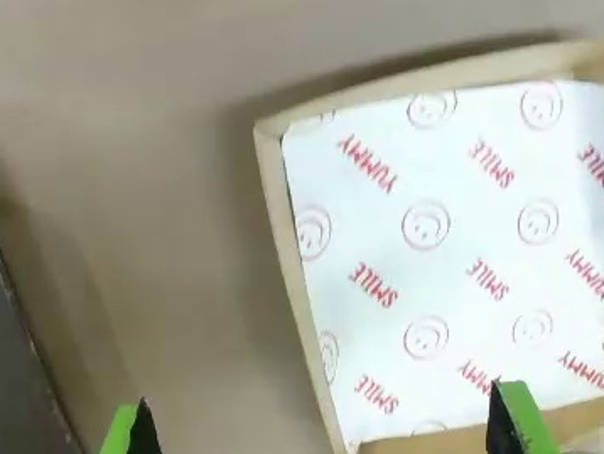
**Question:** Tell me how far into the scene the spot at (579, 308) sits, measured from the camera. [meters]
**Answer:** 0.231

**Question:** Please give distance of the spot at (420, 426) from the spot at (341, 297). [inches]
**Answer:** 2.6

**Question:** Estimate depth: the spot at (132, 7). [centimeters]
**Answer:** 18.8

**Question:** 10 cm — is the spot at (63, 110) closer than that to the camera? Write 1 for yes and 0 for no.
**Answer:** 0

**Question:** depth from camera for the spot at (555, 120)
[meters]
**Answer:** 0.211

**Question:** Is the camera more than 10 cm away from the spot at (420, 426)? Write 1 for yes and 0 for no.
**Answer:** 1

